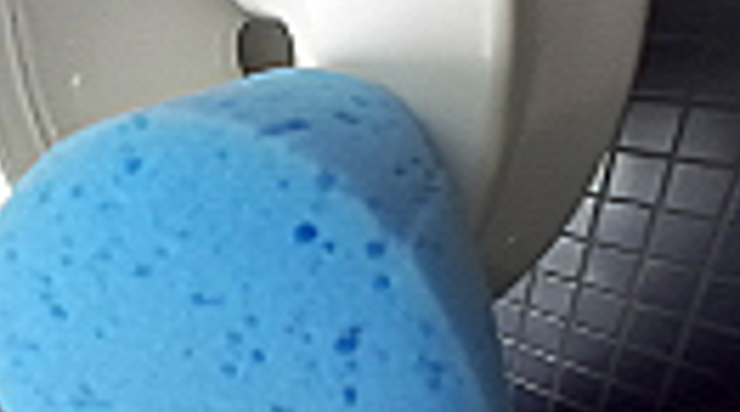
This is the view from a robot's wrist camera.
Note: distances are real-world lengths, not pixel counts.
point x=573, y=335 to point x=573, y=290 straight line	6 cm
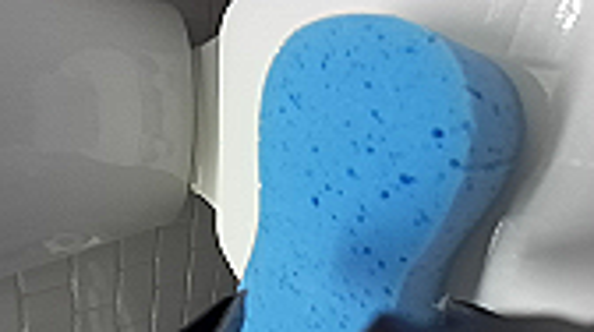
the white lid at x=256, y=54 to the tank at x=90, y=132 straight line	19 cm
